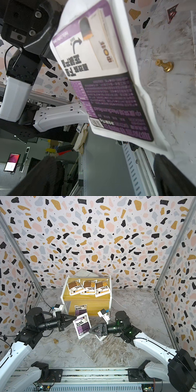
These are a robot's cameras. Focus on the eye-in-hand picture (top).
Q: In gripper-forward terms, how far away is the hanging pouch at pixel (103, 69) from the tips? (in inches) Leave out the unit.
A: 1.6
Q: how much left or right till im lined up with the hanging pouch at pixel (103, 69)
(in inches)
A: 0.1 left
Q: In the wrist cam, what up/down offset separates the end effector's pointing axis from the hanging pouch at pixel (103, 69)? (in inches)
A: 1.9 up
